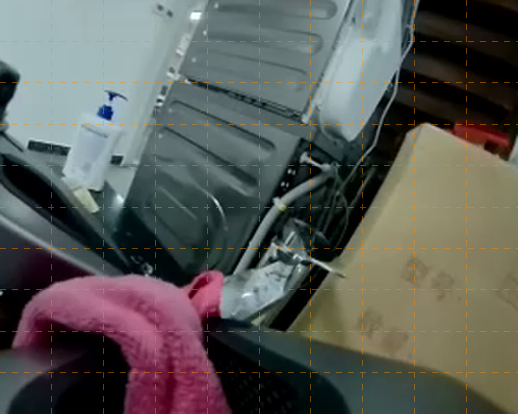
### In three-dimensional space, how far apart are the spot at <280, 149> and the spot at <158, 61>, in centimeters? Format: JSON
{"answer_cm": 209.5}

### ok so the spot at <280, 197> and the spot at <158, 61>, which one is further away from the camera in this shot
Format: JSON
{"answer": "spot at <158, 61>"}

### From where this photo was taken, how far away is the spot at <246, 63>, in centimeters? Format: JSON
{"answer_cm": 64.4}

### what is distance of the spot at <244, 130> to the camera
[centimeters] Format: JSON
{"answer_cm": 64.9}

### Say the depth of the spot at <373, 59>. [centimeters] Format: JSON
{"answer_cm": 59.3}

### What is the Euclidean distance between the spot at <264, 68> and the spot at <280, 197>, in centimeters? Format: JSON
{"answer_cm": 32.0}

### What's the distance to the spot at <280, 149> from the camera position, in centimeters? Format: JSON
{"answer_cm": 60.6}

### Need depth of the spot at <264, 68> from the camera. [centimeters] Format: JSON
{"answer_cm": 62.1}

